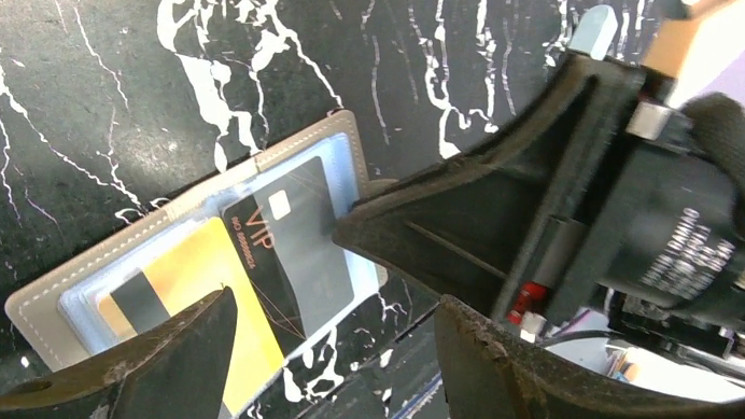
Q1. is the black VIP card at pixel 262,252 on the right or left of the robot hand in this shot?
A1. left

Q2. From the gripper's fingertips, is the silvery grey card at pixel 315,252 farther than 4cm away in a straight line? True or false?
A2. true

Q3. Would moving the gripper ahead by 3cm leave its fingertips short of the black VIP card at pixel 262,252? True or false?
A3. true

